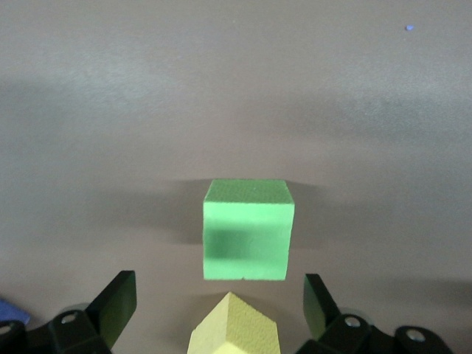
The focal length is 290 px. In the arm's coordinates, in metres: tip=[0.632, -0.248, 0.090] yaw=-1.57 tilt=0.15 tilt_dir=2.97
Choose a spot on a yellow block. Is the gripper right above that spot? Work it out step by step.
Yellow block: at (234, 326)
Where the gripper would land: (224, 257)
Offset right in the picture ~ 0.004 m
Offset up in the picture ~ -0.080 m
Picture right, in the arm's axes = (cos(yaw), sin(yaw)) = (cos(-1.57), sin(-1.57)) = (0.001, -1.000)
Picture up, in the arm's axes = (-sin(yaw), cos(yaw)) = (1.000, 0.001)
Move = offset right * picture right + offset up * picture up = 0.004 * (0.001, -1.000) + (-0.080) * (1.000, 0.001) = (-0.080, -0.004) m
Goal = tip + move = (0.632, -0.248) + (-0.080, -0.004) = (0.552, -0.252) m
Distance to move = sqrt((-0.080)**2 + (-0.004)**2) = 0.080 m
Lined up (within 0.02 m)? 0.080 >= 0.02, so no
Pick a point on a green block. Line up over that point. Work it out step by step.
Green block: at (247, 229)
Where the gripper would land: (224, 257)
Offset right in the picture ~ 0.016 m
Offset up in the picture ~ 0.021 m
Picture right, in the arm's axes = (cos(yaw), sin(yaw)) = (cos(-1.57), sin(-1.57)) = (0.001, -1.000)
Picture up, in the arm's axes = (-sin(yaw), cos(yaw)) = (1.000, 0.001)
Move = offset right * picture right + offset up * picture up = 0.016 * (0.001, -1.000) + 0.021 * (1.000, 0.001) = (0.021, -0.016) m
Goal = tip + move = (0.632, -0.248) + (0.021, -0.016) = (0.653, -0.264) m
Distance to move = sqrt(0.021**2 + (-0.016)**2) = 0.026 m
Lined up already (within 0.02 m)? 0.026 >= 0.02, so no
